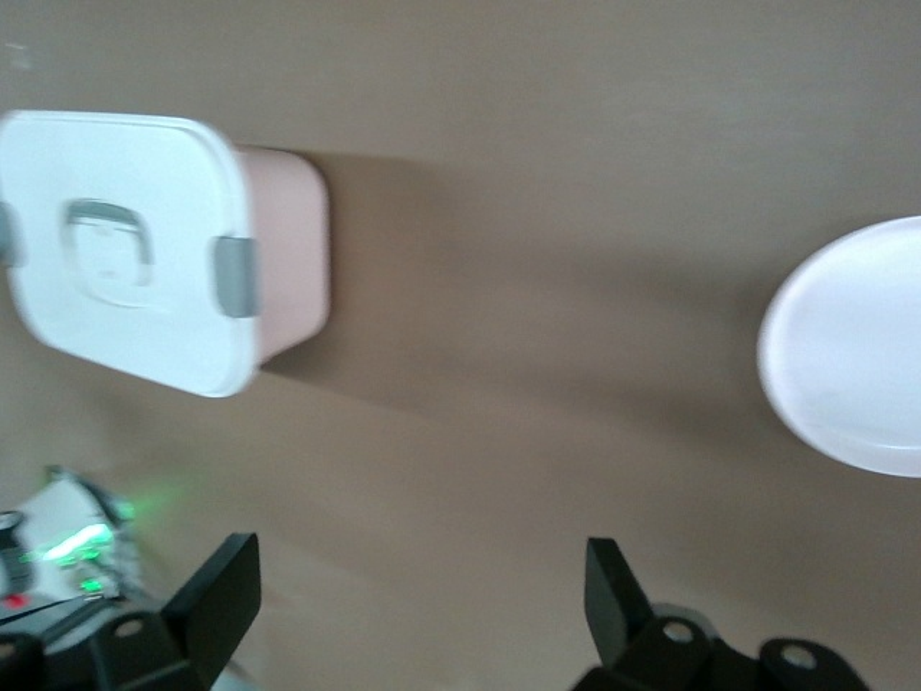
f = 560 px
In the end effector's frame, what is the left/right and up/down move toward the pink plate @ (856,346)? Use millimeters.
299 millimeters to the right, then 33 millimeters up.
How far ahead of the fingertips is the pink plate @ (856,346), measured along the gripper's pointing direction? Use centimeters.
24 centimeters.
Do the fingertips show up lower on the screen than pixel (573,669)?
No.
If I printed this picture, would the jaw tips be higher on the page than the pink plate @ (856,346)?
No.
